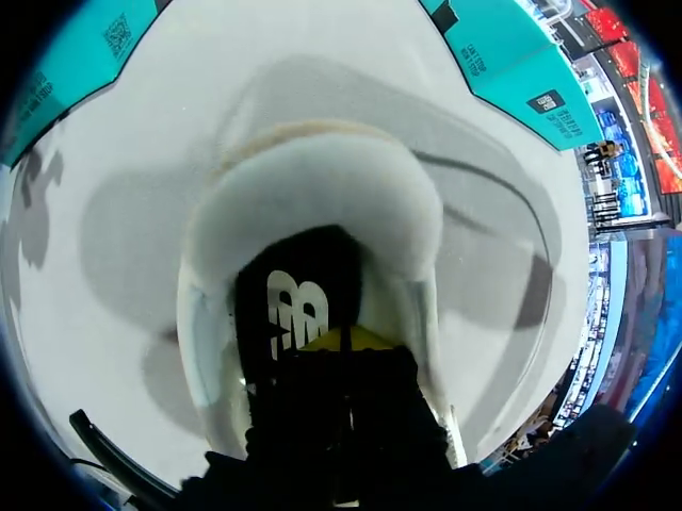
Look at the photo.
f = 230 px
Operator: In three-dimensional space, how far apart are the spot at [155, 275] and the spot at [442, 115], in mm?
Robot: About 273 mm
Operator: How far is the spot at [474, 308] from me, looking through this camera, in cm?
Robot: About 18.2 cm
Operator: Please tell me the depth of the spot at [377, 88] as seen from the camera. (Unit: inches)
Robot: About 6.2 in
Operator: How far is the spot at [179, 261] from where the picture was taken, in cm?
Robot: About 11.4 cm
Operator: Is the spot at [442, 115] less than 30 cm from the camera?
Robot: Yes
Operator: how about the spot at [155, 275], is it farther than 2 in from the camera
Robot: Yes
